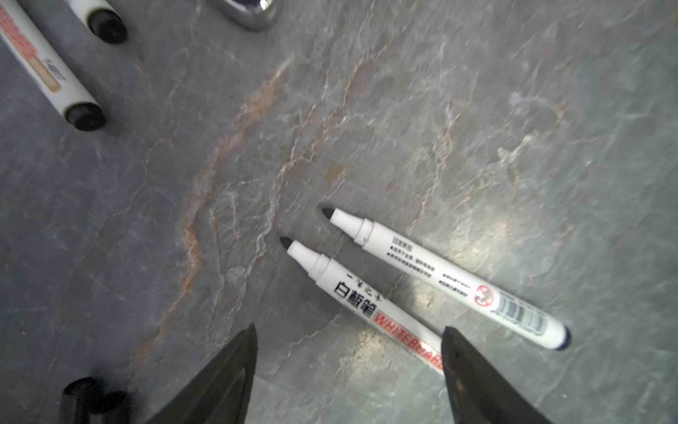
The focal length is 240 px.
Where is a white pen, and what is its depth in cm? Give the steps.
Pixel: (380, 240)
Edges: (322, 210), (568, 343)
Size in the image = sqrt((568 - 322)^2 + (343 - 210)^2) = 280 px
Actual size: about 12.4 cm
Distance from the camera = focal length * actual size / size in the image = 240 * 12.4 / 280 = 10.6 cm
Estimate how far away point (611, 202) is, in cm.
11.6
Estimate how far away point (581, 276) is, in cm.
11.8
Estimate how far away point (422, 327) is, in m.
0.11
